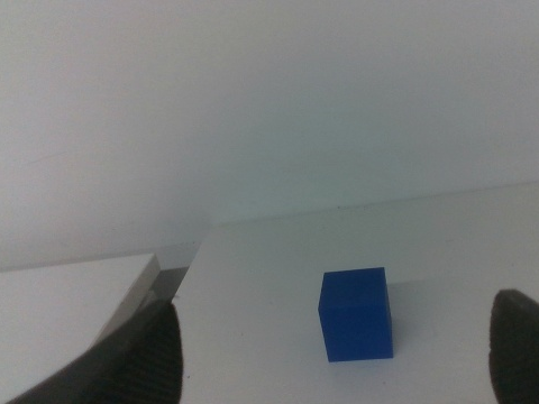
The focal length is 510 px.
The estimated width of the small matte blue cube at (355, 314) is 0.050 m.
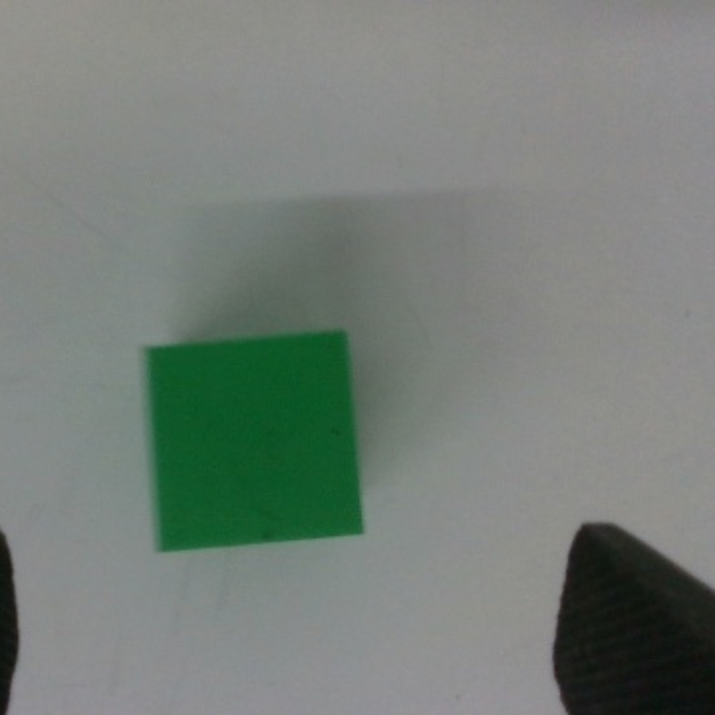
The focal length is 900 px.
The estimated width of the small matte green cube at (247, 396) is 0.050 m.
